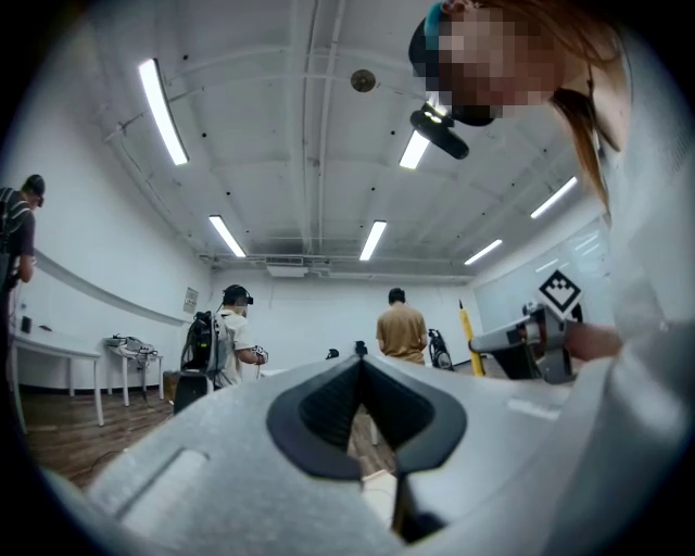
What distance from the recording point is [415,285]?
172.08 inches

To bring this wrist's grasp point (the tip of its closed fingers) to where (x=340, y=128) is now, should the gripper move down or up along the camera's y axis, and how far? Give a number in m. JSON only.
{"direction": "up", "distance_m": 1.865}

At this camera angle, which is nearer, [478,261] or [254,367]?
[254,367]

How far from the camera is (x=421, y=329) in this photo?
1280mm

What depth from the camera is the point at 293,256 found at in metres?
3.143

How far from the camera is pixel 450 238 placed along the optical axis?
4057 mm

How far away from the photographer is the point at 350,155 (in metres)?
1.984

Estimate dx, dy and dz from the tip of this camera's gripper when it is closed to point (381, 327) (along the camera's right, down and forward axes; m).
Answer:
(0.245, 0.396, 1.258)

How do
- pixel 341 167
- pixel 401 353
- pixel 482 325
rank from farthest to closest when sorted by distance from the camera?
pixel 482 325, pixel 341 167, pixel 401 353

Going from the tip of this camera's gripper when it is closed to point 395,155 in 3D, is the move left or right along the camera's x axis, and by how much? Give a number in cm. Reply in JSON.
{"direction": "right", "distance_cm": 61.7}

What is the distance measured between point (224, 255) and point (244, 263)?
582mm

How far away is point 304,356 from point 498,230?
5897mm

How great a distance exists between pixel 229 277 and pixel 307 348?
255.7 centimetres

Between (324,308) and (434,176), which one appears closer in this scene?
(434,176)

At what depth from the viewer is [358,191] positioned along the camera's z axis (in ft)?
8.503

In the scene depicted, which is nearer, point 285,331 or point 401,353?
point 401,353

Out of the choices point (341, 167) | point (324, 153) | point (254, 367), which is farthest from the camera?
point (254, 367)

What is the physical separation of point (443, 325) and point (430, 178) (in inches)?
142.33

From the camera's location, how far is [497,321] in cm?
365.8

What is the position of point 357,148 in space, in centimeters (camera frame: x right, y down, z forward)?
(7.1, -172.5, 188.6)

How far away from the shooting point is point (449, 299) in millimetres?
4410

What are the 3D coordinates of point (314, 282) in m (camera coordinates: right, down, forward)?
(-0.913, 0.175, 3.858)

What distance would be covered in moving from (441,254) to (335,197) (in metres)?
3.606

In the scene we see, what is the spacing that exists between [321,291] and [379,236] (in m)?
1.975

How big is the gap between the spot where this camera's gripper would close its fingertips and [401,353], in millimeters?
1280

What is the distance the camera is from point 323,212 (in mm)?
2935

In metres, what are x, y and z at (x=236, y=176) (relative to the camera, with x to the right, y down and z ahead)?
(-1.683, -1.438, 1.862)
